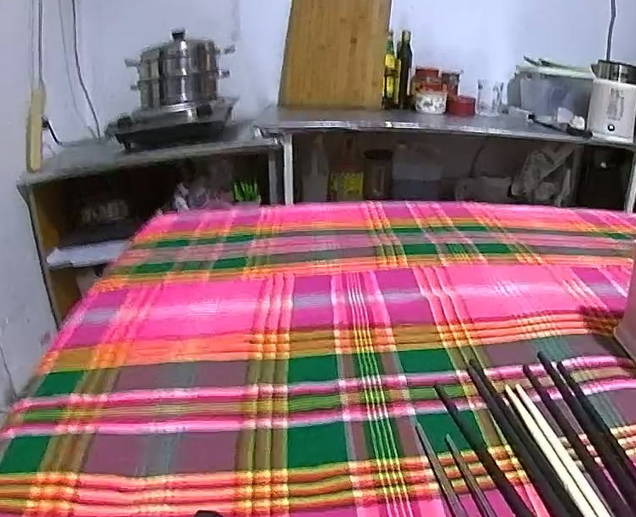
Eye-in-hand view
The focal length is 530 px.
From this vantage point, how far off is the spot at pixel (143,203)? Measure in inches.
It's about 58.9 in away.
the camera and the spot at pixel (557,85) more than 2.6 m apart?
No
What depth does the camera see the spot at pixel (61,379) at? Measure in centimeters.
36.1 cm, roughly.
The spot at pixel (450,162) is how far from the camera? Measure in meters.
The depth is 1.697 m.
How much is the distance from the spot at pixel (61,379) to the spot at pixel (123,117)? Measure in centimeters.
Around 110.7 cm, point to point.
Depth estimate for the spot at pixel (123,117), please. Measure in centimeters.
Maybe 130.7 cm.
